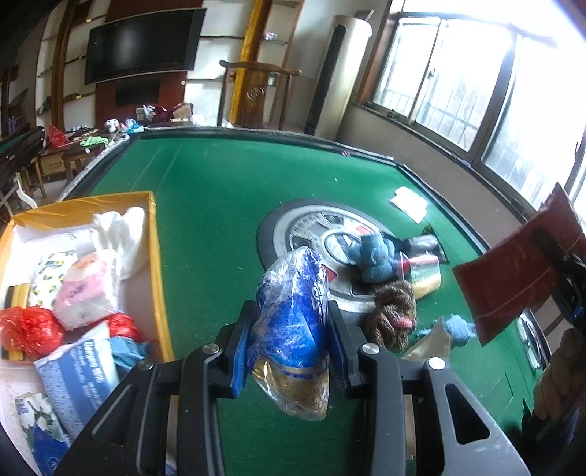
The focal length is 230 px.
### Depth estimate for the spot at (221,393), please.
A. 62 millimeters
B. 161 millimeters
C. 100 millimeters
A. 62 millimeters

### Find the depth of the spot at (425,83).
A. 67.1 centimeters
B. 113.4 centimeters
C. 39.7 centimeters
B. 113.4 centimeters

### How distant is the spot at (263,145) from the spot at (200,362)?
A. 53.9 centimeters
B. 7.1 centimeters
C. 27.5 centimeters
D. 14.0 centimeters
A. 53.9 centimeters

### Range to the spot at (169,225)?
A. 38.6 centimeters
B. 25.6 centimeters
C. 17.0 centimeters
B. 25.6 centimeters

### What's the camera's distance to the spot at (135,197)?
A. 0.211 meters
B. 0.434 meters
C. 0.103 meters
A. 0.211 meters

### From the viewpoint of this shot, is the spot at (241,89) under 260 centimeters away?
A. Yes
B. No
A. Yes

